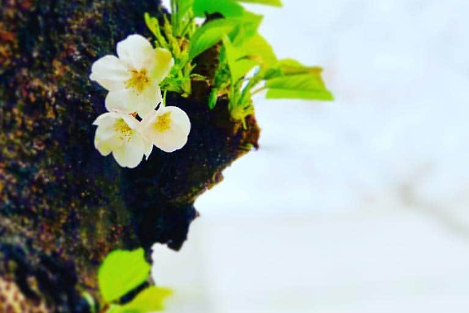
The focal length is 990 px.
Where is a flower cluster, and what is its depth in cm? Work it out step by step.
Pixel: (134, 102)
Opposite edges: (130, 35), (138, 164)
Apparent size = sqrt((138 - 130)^2 + (164 - 35)^2) = 129 px
True size: about 5.0 cm
Distance = focal length * true size / apparent size = 990 * 5.0 / 129 = 38.4 cm
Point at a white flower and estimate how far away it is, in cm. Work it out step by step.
Pixel: (132, 75)
Opposite edges: (113, 109), (150, 43)
Apparent size = sqrt((150 - 113)^2 + (109 - 43)^2) = 76 px
True size: about 2.9 cm
Distance = focal length * true size / apparent size = 990 * 2.9 / 76 = 37.8 cm
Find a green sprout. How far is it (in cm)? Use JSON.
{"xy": [223, 25], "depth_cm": 40.9}
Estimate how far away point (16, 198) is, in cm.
35.8
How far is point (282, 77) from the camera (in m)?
0.435
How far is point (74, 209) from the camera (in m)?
0.376
